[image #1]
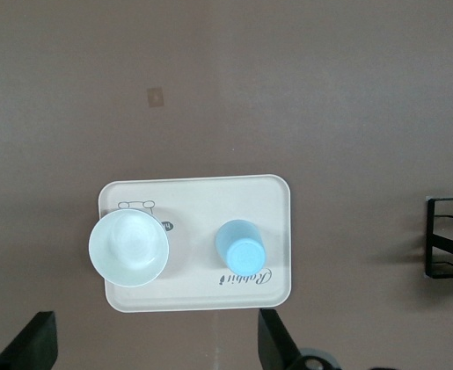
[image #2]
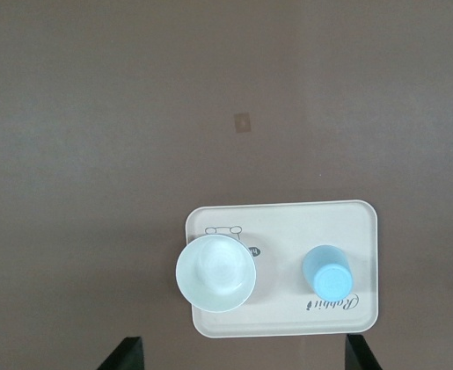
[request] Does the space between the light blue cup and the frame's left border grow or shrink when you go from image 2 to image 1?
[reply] Shrink
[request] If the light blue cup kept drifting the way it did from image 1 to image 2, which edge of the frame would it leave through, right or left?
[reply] Right
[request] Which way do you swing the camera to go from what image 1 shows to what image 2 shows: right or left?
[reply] Left
